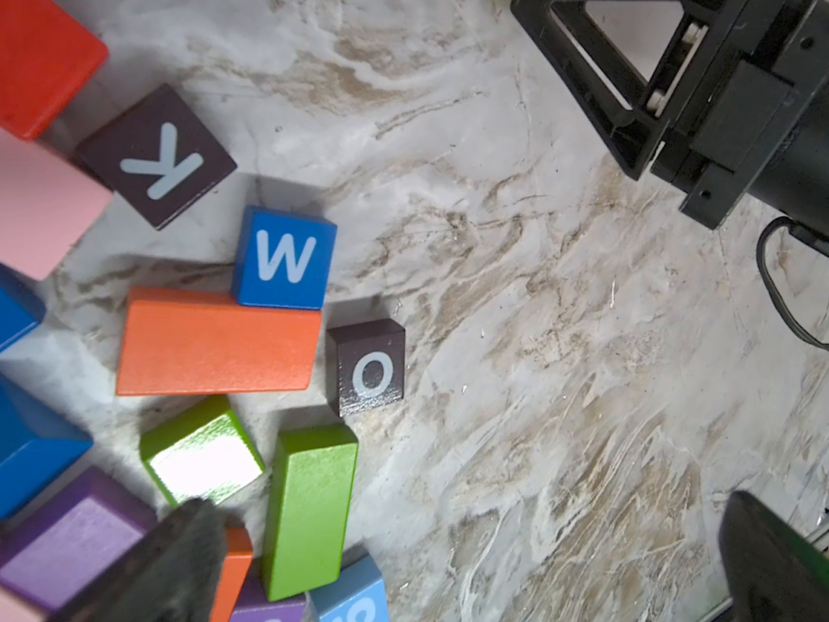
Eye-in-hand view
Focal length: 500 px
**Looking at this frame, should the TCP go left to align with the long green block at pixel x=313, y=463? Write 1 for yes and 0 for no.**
1

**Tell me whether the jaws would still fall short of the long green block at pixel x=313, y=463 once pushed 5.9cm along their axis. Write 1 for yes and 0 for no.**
1

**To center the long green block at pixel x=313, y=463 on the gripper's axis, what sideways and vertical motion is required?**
6.1cm to the left and 7.3cm down

